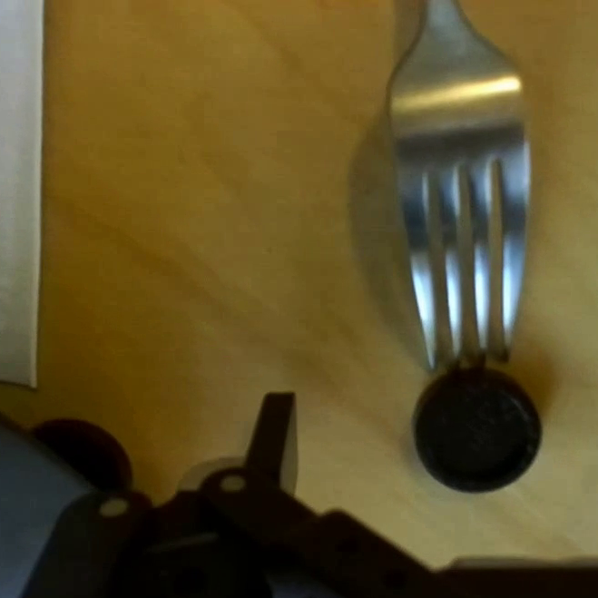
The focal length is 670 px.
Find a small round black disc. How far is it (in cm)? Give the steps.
Pixel: (476, 416)
Opposite edges: (415, 437), (540, 423)
Size in pixels = sqrt((540 - 415)^2 + (437 - 423)^2) = 126 px
Physical size ≈ 3.0 cm
Distance from the camera = focal length * physical size / size in pixels = 670 * 3.0 / 126 = 16.0 cm
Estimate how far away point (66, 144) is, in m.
0.149
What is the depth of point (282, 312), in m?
0.160
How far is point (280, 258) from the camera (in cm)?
15.6
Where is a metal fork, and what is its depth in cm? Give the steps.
Pixel: (455, 84)
Opposite edges: (399, 188), (528, 172)
Size in pixels = sqrt((528 - 399)^2 + (188 - 172)^2) = 130 px
Physical size ≈ 2.6 cm
Distance from the camera = focal length * physical size / size in pixels = 670 * 2.6 / 130 = 13.4 cm
